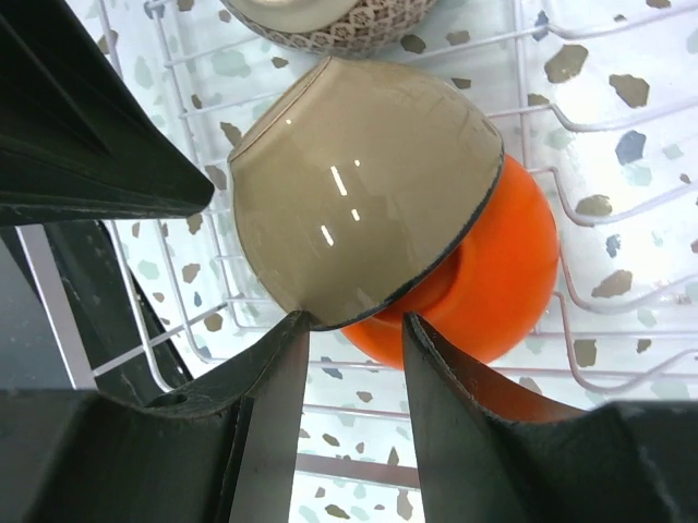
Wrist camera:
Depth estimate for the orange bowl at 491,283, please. around 16.2 cm
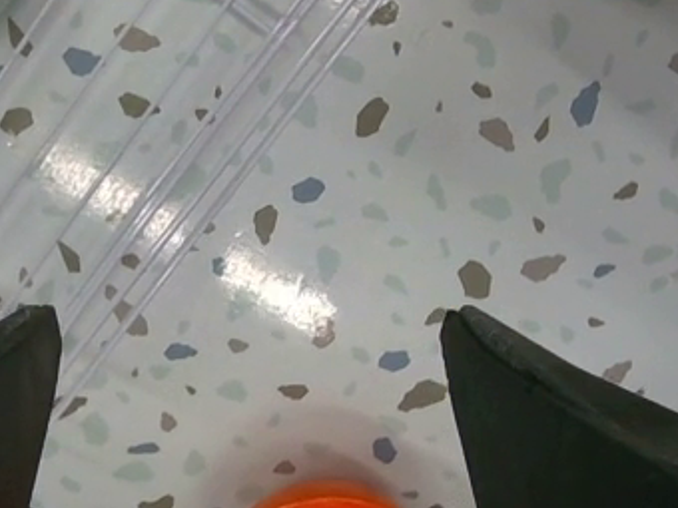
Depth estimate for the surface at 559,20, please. around 37.3 cm
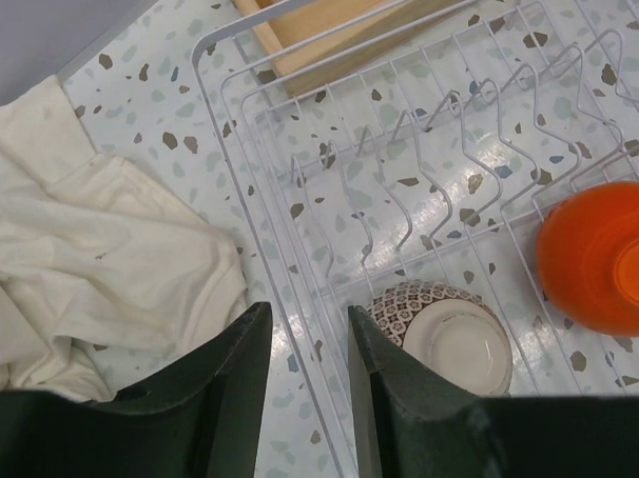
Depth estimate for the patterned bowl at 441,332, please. around 25.1 cm
